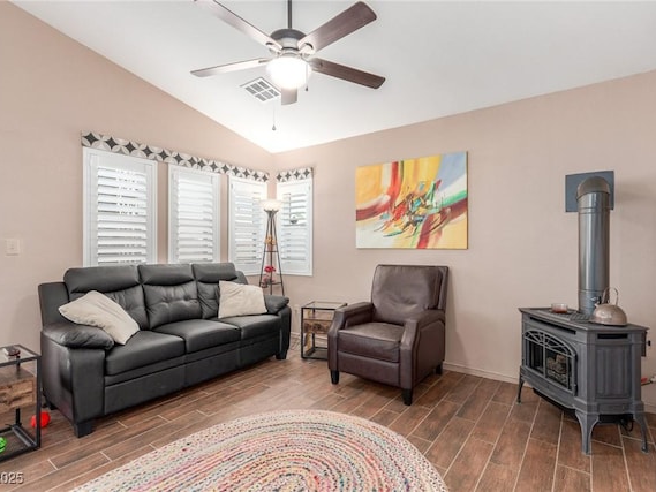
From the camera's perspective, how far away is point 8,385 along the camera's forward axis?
6.88 feet

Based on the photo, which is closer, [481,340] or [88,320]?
[88,320]

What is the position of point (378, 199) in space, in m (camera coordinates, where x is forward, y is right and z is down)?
(4.07, 0.60, -0.54)

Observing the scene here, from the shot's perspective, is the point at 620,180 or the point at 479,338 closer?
the point at 620,180

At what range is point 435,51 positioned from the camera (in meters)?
2.72

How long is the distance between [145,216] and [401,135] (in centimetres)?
293

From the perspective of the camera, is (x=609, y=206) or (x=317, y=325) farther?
(x=317, y=325)

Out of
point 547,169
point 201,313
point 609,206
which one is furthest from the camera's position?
point 201,313

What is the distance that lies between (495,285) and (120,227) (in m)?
3.72

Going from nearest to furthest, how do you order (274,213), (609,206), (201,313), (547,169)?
(609,206)
(547,169)
(201,313)
(274,213)

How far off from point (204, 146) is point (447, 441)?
12.8 feet

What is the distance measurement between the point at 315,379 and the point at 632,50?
366 centimetres

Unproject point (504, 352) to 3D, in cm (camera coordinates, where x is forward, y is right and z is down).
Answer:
(330, 168, 101)

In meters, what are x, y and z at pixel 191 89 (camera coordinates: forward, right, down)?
(3.70, -1.45, -1.68)

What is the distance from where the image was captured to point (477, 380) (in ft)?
10.9

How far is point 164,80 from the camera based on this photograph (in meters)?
3.61

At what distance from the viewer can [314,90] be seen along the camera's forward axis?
3.47 metres

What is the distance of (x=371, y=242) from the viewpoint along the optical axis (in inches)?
162

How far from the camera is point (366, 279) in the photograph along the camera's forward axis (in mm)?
4223

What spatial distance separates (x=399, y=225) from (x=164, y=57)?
2.87 m

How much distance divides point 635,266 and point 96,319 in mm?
4157

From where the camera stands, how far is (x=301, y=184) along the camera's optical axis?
15.7 feet

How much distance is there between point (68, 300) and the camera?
9.34ft
